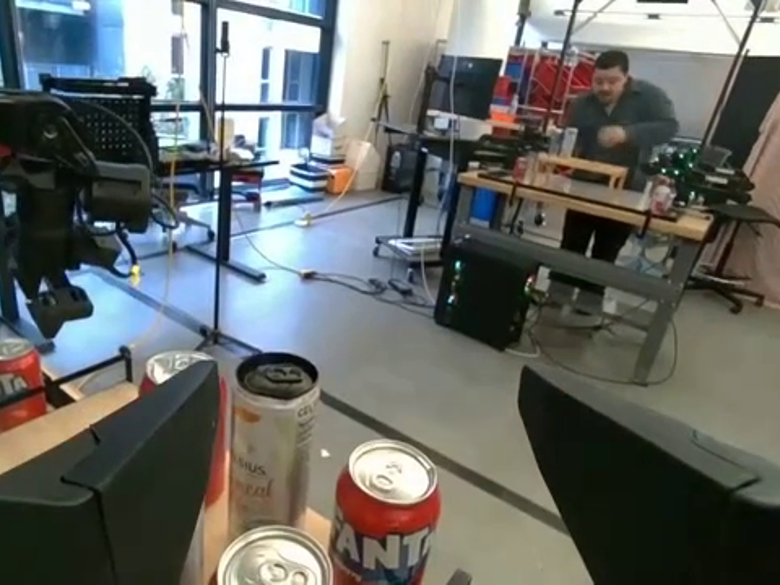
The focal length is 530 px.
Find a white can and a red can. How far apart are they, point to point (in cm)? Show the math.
White can: at (278, 376), depth ≈ 34.4 cm
Red can: at (385, 506), depth ≈ 29.7 cm
Gap in the image plane ≈ 9.3 cm
Depth gap = 34.4 - 29.7 = 4.7 cm
Straight-line distance = sqrt(gap in the image plane^2 + depth gap^2) = sqrt(9.3^2 + 4.7^2) = 10.4 cm
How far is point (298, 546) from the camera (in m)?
0.26
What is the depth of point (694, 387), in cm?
279.9
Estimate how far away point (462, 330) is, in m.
3.10
